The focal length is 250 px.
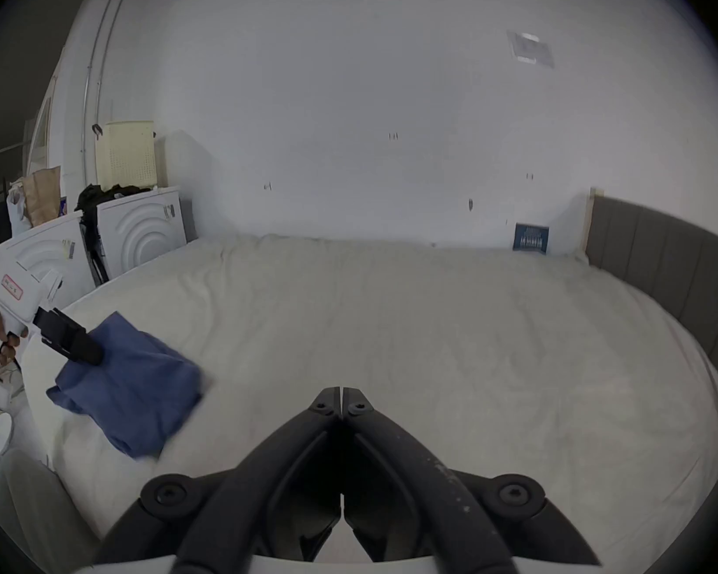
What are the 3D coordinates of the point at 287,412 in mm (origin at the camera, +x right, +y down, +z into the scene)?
(-92, 165, 291)

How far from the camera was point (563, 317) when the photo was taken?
0.443 metres

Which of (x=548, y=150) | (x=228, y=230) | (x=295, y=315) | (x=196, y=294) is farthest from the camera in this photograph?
(x=228, y=230)

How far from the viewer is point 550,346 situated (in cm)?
36.8

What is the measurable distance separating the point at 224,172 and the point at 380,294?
119.9 centimetres

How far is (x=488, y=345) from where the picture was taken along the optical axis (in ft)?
1.309

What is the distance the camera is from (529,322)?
0.447 meters

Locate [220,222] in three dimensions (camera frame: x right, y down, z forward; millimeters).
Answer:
(-828, -386, 1309)

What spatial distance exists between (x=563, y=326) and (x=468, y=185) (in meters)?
0.738

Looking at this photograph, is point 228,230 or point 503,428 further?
point 228,230

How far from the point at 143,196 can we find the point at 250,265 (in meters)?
0.866

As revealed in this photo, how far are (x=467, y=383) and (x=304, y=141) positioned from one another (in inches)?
45.33

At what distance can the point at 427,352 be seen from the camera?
39.5cm

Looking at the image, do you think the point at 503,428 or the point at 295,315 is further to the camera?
the point at 295,315

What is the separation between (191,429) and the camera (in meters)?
0.242

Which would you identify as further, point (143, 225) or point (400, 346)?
point (143, 225)

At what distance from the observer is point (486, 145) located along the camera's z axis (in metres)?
0.852

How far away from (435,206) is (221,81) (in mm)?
1369

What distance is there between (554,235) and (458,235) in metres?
0.487

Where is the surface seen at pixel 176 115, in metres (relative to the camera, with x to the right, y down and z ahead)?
(-1.187, -1.132, 1.071)

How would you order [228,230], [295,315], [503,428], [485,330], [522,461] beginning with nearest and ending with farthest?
[522,461]
[503,428]
[485,330]
[295,315]
[228,230]

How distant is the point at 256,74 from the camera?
89.8 cm

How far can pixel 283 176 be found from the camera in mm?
1113
